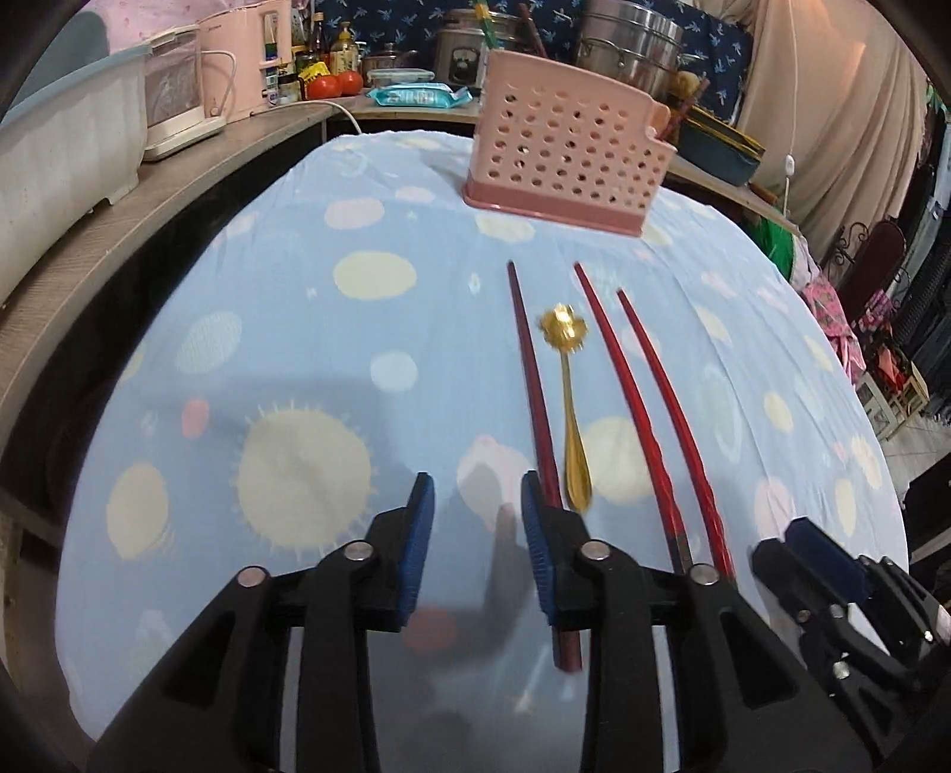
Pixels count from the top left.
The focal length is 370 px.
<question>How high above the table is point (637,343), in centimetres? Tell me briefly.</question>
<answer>It's 0.0 cm up.</answer>
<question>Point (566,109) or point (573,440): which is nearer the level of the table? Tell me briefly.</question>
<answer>It's point (573,440).</answer>
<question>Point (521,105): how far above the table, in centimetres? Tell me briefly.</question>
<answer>It's 9.8 cm up.</answer>
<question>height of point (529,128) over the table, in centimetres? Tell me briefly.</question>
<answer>Its height is 7.9 cm.</answer>
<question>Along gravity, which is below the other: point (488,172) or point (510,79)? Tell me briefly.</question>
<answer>Point (488,172) is lower.</answer>
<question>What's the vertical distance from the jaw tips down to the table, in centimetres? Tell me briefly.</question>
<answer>I'd estimate 1.7 cm.</answer>
